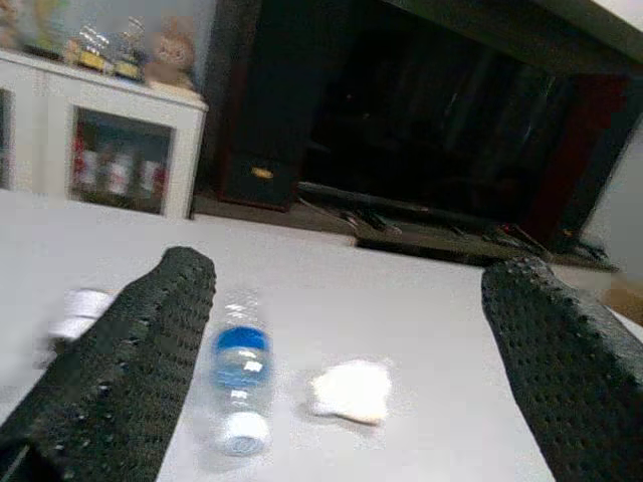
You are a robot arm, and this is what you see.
[INFO] sensor-to-pixel (509, 370) distance: 8.8 cm
[INFO] lens-to-crumpled white paper wad at (352, 390) distance: 33.6 cm
[INFO] depth of pixel (533, 337): 8.0 cm
